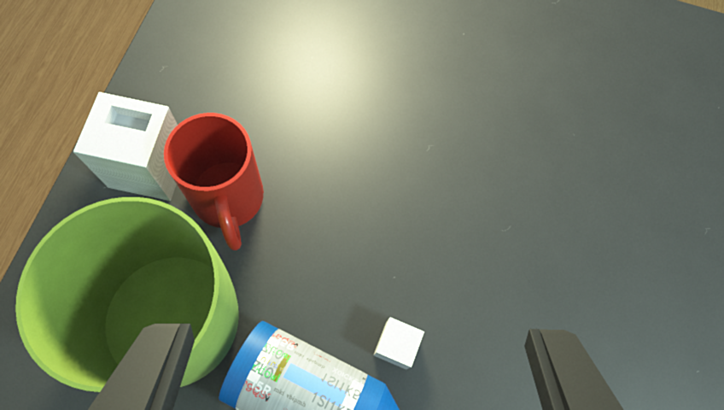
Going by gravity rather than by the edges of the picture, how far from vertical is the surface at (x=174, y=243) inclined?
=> Roughly 4 deg
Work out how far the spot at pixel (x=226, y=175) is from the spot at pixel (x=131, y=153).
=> Roughly 10.0 centimeters
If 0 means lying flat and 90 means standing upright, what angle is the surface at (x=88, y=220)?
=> Roughly 90 deg
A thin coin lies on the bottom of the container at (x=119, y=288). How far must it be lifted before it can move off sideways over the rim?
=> Roughly 13.3 centimeters
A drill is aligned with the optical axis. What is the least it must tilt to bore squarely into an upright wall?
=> Roughly 70 deg
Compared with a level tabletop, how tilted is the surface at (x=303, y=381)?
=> Roughly 11 deg
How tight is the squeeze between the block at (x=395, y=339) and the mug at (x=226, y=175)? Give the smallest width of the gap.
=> Roughly 14.2 centimeters
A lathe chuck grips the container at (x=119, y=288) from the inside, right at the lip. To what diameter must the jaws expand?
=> Roughly 12.4 centimeters
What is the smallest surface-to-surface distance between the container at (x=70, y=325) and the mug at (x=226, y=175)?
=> Roughly 1.2 centimeters
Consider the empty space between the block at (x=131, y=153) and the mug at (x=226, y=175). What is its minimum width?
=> Roughly 1.6 centimeters
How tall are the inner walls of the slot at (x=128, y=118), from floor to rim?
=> Roughly 1.5 centimeters
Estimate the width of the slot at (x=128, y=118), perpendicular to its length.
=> Roughly 1.8 centimeters
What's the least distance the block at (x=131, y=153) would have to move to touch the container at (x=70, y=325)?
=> Roughly 4.9 centimeters
